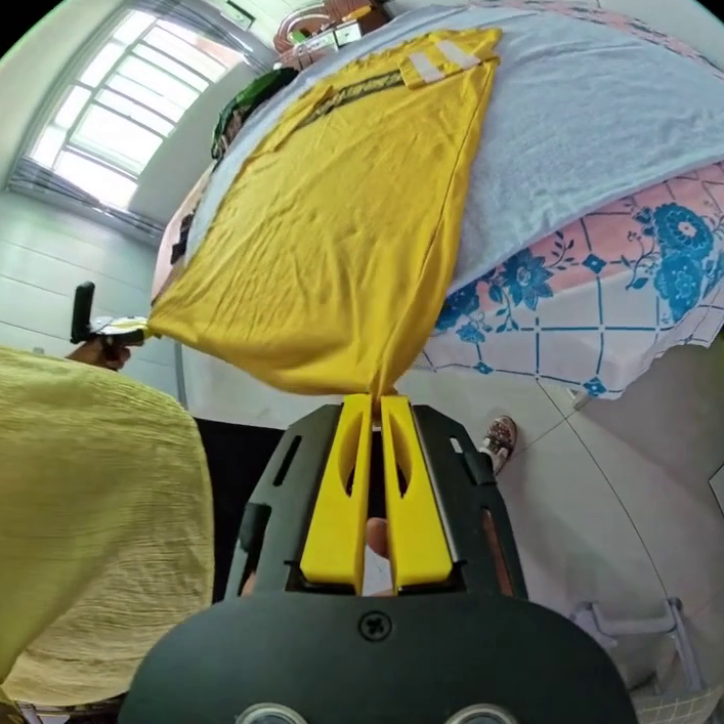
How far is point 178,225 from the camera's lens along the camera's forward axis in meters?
2.290

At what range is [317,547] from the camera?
0.058 m

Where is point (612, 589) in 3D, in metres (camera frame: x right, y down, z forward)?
(0.839, 0.719, 0.503)

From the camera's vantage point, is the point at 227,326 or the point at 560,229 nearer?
the point at 560,229

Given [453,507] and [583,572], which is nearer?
[453,507]

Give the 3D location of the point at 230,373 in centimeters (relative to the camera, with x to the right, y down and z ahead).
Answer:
(-103.1, 6.2, 213.7)

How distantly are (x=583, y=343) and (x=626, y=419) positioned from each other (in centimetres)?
90.4

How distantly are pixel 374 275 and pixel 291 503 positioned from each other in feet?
0.690

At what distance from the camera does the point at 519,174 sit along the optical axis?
0.647ft

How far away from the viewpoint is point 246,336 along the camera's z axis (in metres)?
0.345

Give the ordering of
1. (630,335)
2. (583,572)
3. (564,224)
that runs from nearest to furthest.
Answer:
(630,335), (564,224), (583,572)

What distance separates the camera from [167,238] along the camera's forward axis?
8.020 feet

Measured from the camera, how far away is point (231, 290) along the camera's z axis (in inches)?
16.24

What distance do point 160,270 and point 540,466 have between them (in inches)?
117.94

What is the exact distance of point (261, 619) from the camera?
0.038m

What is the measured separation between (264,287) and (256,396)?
1.667 m

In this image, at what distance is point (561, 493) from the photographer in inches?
28.71

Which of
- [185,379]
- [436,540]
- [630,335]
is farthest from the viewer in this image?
[185,379]

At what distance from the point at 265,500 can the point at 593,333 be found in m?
0.207

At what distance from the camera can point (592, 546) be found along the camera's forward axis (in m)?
0.608

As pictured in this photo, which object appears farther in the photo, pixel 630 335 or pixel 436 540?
pixel 630 335

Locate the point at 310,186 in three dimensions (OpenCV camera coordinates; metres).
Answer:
(-0.074, -0.248, 0.368)

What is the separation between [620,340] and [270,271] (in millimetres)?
371
